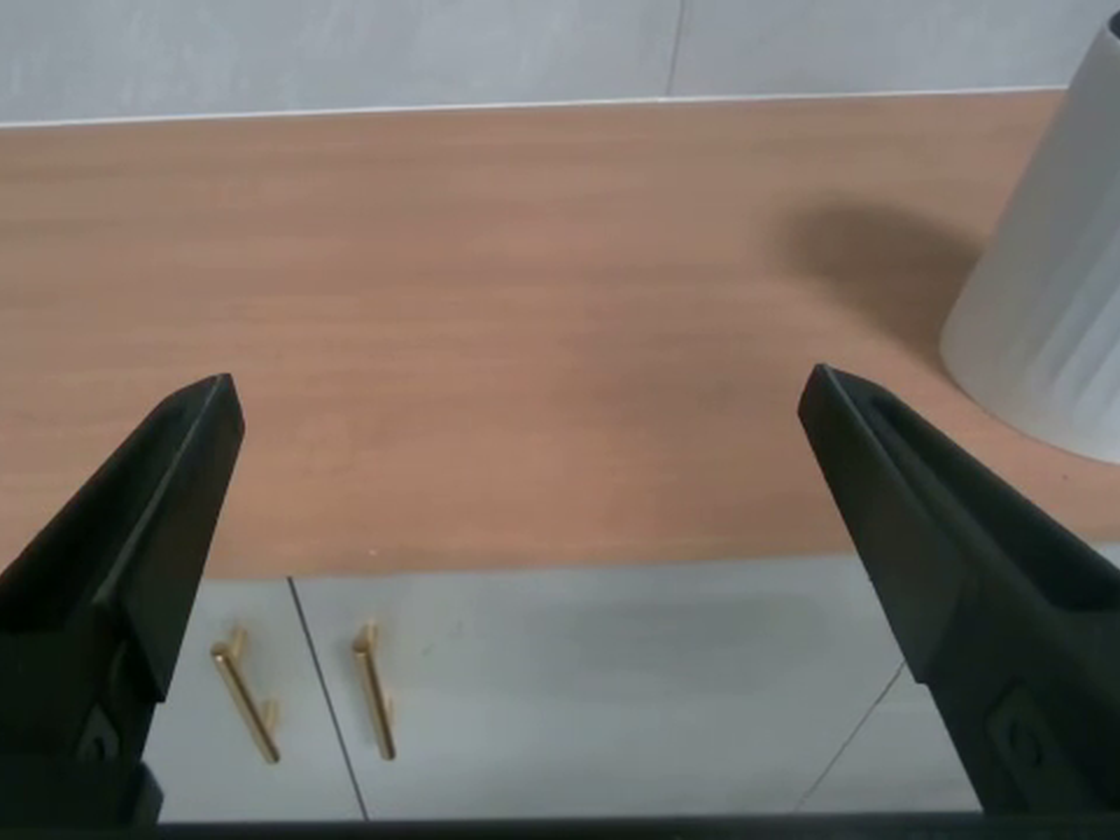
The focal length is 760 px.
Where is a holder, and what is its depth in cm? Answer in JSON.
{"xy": [1102, 257], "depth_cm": 35.5}
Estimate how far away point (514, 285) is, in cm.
53.6
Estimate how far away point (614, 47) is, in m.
0.76
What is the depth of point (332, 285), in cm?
53.8
